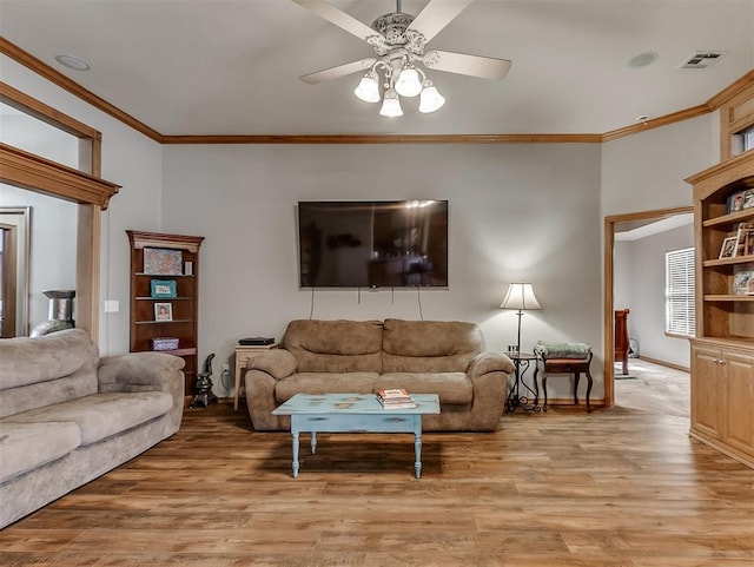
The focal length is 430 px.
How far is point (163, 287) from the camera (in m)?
4.469
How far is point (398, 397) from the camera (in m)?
2.896
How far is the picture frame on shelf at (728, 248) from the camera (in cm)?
347.1
